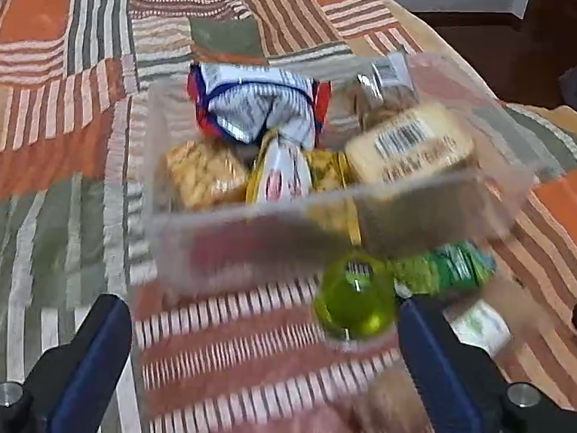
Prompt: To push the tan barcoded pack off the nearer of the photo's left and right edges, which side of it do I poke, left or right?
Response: left

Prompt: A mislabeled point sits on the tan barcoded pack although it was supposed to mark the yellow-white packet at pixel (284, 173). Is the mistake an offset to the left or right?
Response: right

